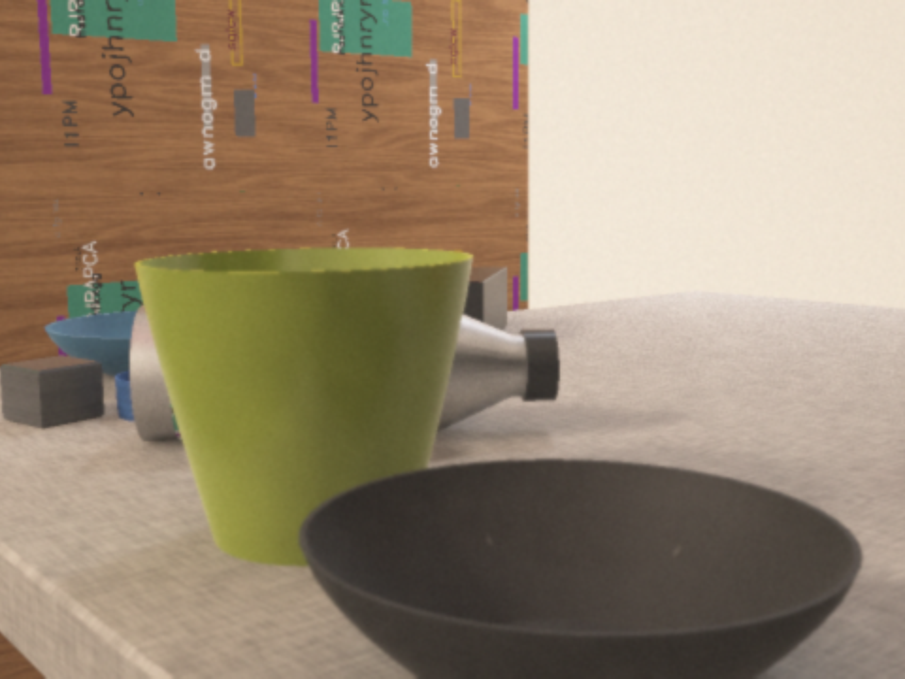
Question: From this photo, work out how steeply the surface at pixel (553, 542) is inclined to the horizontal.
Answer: 46 deg

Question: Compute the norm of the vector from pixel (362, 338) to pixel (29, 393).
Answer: 254 millimeters

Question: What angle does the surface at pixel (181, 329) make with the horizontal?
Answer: 78 deg

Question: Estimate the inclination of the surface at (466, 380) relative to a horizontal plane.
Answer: 86 deg

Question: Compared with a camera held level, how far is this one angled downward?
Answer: 8 deg

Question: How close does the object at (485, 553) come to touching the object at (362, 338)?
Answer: 24 millimeters

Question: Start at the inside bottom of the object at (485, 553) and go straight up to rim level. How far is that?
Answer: 31 millimeters

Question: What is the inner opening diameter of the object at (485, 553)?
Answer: 109 millimeters

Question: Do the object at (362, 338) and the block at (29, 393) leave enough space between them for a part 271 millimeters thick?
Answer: no

